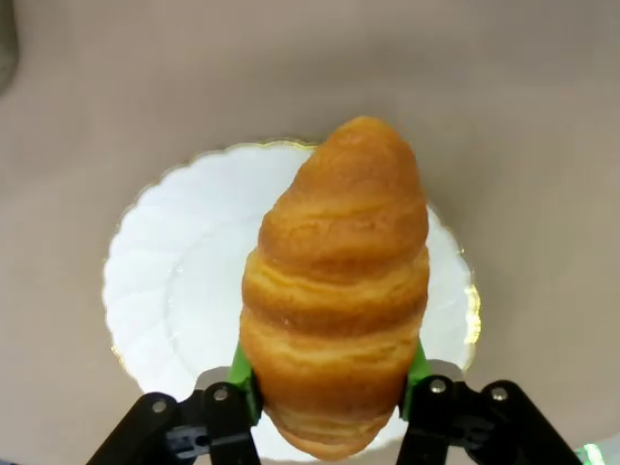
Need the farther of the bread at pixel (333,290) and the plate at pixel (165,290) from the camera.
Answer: plate
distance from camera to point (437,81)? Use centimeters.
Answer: 17.9
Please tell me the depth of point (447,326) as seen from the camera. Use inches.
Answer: 8.4
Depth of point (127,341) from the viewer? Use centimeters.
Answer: 23.8
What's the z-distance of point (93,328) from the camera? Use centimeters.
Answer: 25.4
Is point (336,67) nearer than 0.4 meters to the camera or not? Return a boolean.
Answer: True
